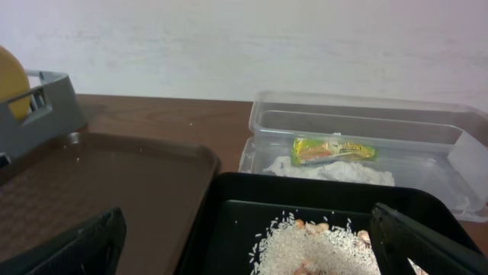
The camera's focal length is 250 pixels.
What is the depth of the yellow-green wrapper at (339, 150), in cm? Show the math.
Physical span ≈ 12.9 cm
Endpoints: (291, 152), (376, 150)
Span in pixels = √((376 − 291)² + (152 − 150)²) = 85 px
Distance from the camera = focal length × physical span / span in pixels = 250 × 12.9 / 85 = 37.9 cm
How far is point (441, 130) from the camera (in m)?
0.379
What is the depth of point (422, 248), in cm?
6.8
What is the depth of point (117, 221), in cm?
9.1
